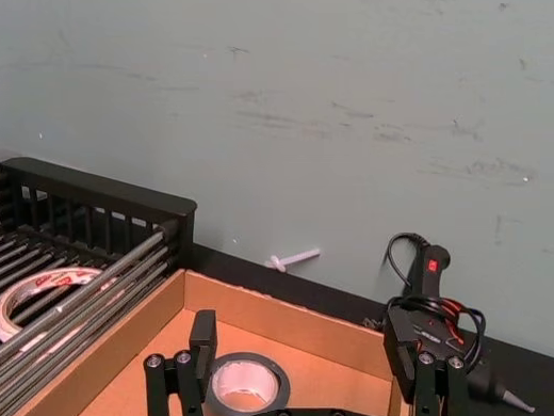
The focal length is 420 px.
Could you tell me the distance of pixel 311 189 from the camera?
16.61 inches

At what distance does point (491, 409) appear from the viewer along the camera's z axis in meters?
0.313

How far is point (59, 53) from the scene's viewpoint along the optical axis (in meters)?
0.500

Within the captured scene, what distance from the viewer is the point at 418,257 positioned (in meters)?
0.380

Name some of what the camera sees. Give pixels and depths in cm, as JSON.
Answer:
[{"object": "black box", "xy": [104, 188], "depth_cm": 40.1}, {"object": "white tape", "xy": [38, 285], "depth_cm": 36.1}, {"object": "silver tape", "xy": [283, 388], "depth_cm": 28.6}, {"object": "black glue gun", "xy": [428, 270], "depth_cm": 35.8}, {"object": "brown box", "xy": [284, 319], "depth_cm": 34.8}]

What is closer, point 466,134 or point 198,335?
point 198,335

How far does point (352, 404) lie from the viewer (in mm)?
306

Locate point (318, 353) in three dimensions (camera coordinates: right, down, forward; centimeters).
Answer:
(3.4, 11.9, 34.6)

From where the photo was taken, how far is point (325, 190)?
0.416m

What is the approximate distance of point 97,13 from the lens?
0.458 m

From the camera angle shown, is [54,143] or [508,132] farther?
[54,143]

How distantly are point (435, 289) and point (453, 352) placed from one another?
0.171 ft

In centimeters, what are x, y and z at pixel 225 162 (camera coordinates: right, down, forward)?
(-5.6, -4.9, 45.4)

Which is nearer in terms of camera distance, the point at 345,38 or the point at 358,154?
the point at 345,38

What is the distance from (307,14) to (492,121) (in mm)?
183

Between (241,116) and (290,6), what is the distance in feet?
0.376

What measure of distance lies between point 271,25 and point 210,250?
9.95 inches

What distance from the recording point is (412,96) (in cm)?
35.3
